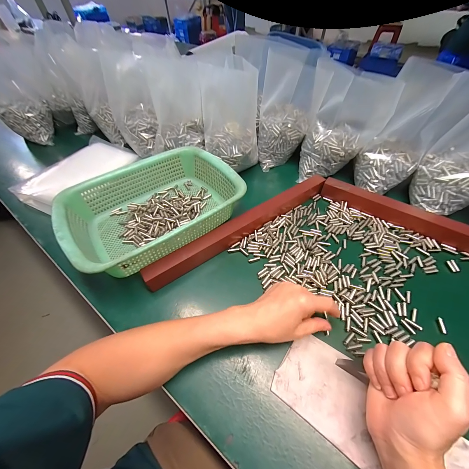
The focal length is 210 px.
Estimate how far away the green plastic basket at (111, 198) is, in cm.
40.0
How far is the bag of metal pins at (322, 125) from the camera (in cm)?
44.6
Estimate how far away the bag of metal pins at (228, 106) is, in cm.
46.3
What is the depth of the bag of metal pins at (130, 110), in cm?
53.9
